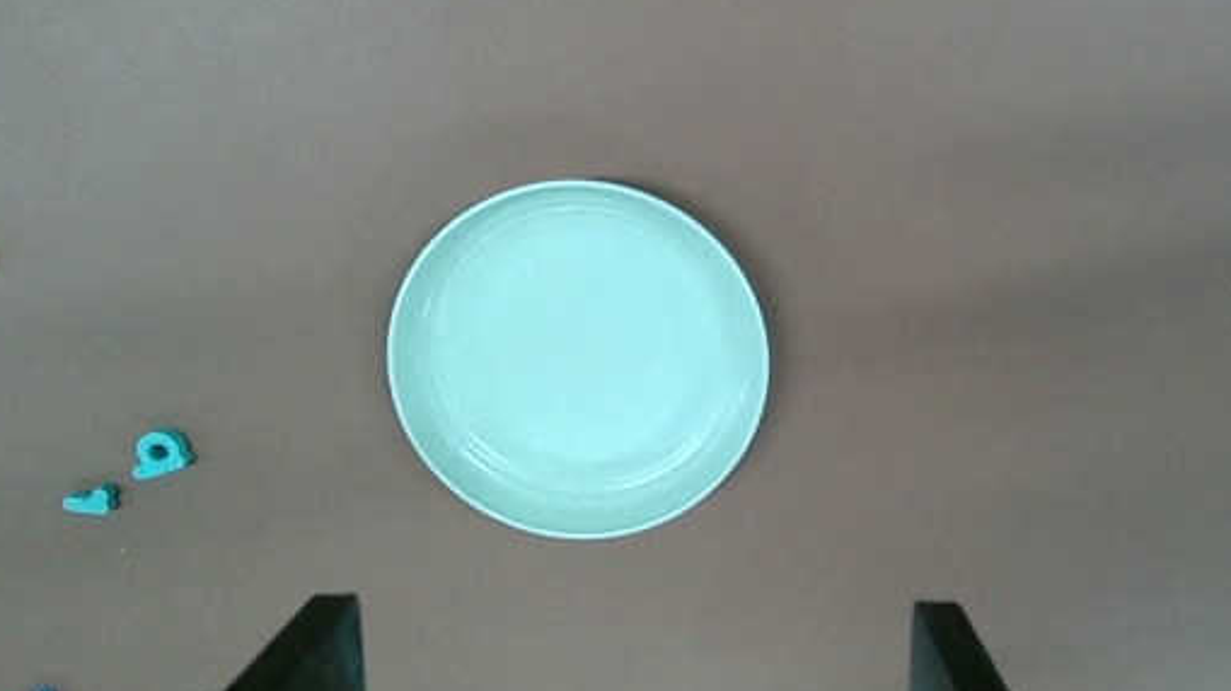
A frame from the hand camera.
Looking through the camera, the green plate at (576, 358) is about 50.9 cm away.
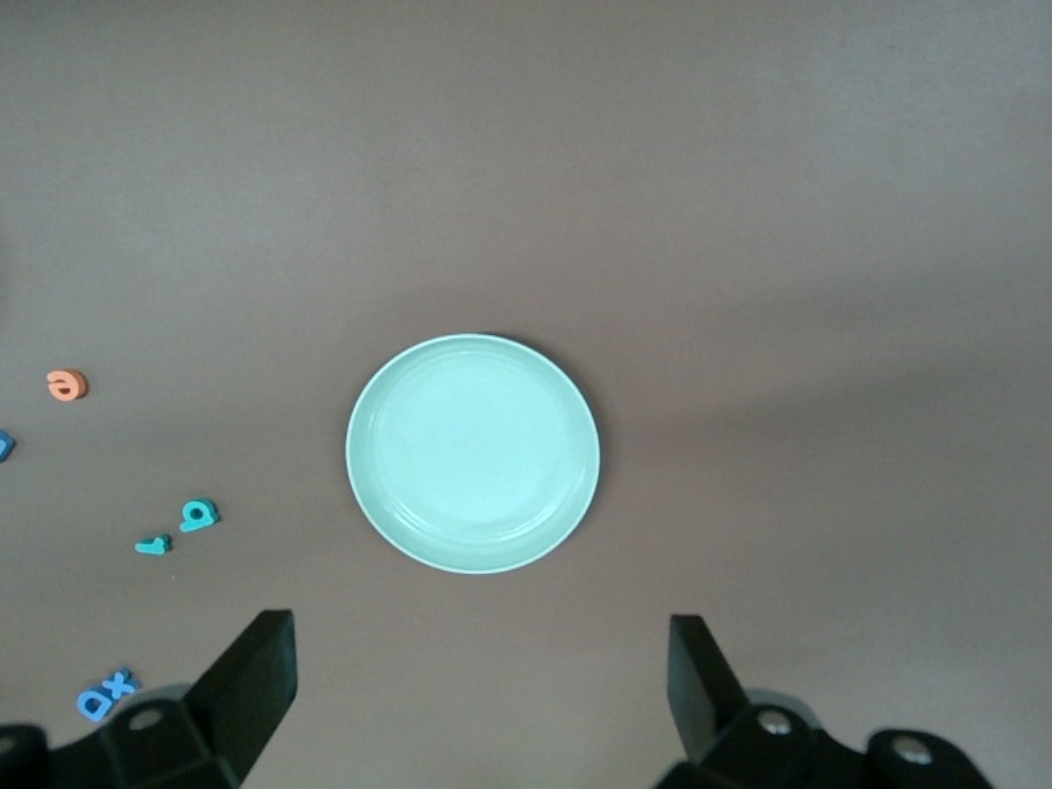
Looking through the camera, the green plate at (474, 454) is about 51.8 cm away.
